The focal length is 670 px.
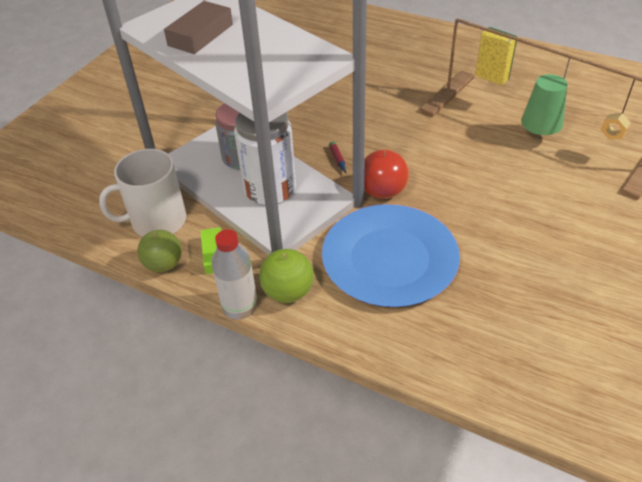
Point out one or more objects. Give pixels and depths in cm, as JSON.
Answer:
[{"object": "bottle", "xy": [233, 276], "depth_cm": 90.5}, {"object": "mug", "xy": [148, 199], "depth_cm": 103.1}, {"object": "cup", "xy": [546, 105], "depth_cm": 114.8}, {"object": "nut", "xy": [619, 120], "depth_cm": 111.5}]

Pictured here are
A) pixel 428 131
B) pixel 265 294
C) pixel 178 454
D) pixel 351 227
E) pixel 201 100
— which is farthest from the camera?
pixel 178 454

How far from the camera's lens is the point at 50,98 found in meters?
1.379

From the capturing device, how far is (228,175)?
116.9 cm

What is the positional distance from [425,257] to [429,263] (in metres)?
0.013

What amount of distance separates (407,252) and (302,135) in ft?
1.159

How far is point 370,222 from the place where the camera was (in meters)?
1.087

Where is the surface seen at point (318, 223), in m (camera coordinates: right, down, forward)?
(-0.005, -0.028, 1.080)

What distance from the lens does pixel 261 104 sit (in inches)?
32.27

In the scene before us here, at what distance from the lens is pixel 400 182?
1.094 m

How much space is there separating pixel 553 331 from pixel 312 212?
0.414 metres

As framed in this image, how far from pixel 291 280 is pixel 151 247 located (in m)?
0.226

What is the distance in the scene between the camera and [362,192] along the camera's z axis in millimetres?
1103

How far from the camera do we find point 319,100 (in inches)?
52.85

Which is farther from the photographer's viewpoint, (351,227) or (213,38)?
(351,227)

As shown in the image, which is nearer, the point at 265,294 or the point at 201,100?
the point at 265,294

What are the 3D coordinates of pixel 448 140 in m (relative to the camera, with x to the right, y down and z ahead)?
(0.238, -0.187, 1.241)

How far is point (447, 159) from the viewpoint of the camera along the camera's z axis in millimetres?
1203
